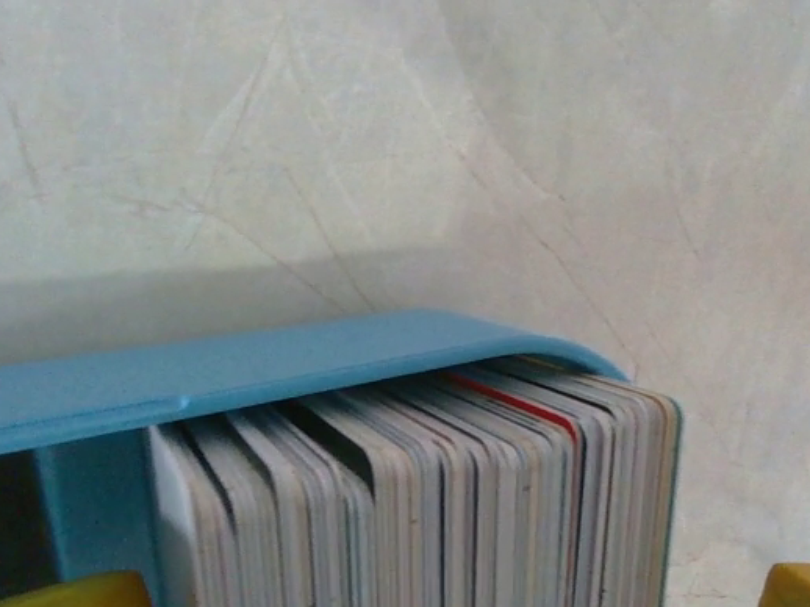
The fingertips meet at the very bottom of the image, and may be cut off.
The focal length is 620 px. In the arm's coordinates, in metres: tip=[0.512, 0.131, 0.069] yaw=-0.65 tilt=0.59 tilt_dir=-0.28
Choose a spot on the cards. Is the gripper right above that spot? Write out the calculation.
Cards: at (421, 557)
Spot straight below the gripper: (454, 603)
Error right in the picture ≈ -0.011 m
Error up in the picture ≈ 0.017 m
Picture right, in the arm's axes = (cos(yaw), sin(yaw)) = (cos(-0.65), sin(-0.65)) = (0.796, -0.605)
Picture up, in the arm's axes = (-sin(yaw), cos(yaw)) = (0.605, 0.796)
Move = error right * picture right + error up * picture up = -0.011 * (0.796, -0.605) + 0.017 * (0.605, 0.796) = (0.002, 0.020) m
Target = tip + move = (0.512, 0.131) + (0.002, 0.020) = (0.514, 0.151) m
Length of the move = sqrt(0.002^2 + 0.020^2) = 0.02010 m
Lined up (within 0.02 m)? 0.02010 >= 0.02, so no
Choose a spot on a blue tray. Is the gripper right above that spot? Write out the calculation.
Blue tray: at (265, 377)
Spot straight below the gripper: (454, 603)
Error right in the picture ≈ -0.023 m
Error up in the picture ≈ 0.037 m
Picture right, in the arm's axes = (cos(yaw), sin(yaw)) = (cos(-0.65), sin(-0.65)) = (0.796, -0.605)
Picture up, in the arm's axes = (-sin(yaw), cos(yaw)) = (0.605, 0.796)
Move = error right * picture right + error up * picture up = -0.023 * (0.796, -0.605) + 0.037 * (0.605, 0.796) = (0.004, 0.043) m
Target = tip + move = (0.512, 0.131) + (0.004, 0.043) = (0.516, 0.174) m
Length of the move = sqrt(0.004^2 + 0.043^2) = 0.043 m
Lined up (within 0.02 m)? 0.043 >= 0.02, so no
